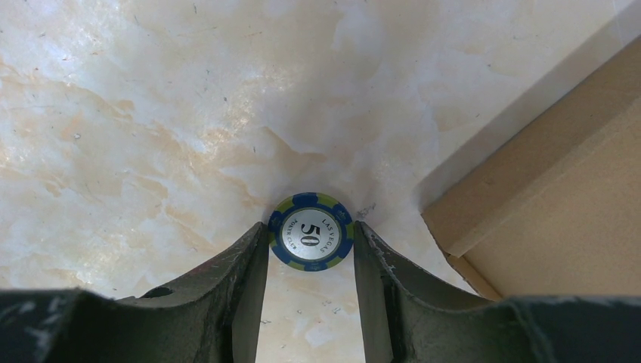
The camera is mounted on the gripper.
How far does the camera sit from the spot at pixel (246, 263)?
approx. 9.7 cm

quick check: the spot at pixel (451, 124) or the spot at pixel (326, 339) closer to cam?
the spot at pixel (451, 124)

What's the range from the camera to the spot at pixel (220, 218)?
approx. 14.9 cm

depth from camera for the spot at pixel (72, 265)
approx. 15.8 cm

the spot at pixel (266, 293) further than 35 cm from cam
no

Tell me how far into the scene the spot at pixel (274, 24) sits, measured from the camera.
approx. 12.1 cm

